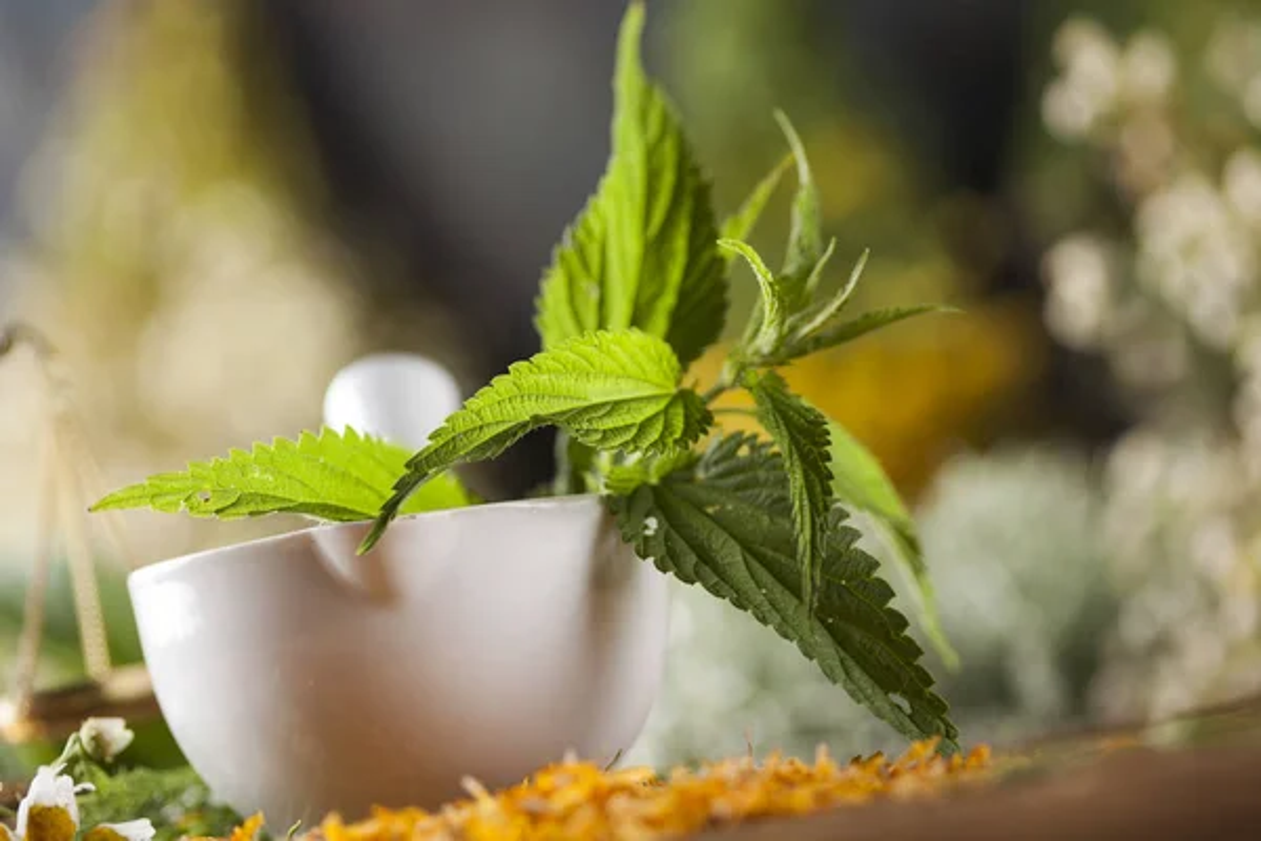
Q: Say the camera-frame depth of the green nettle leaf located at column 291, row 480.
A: 388 mm
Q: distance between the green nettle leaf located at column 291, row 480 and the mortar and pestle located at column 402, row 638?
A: 37 mm
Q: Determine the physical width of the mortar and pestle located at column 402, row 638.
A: 97 mm
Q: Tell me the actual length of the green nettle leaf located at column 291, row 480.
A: 67 mm
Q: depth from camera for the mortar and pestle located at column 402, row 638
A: 380 mm
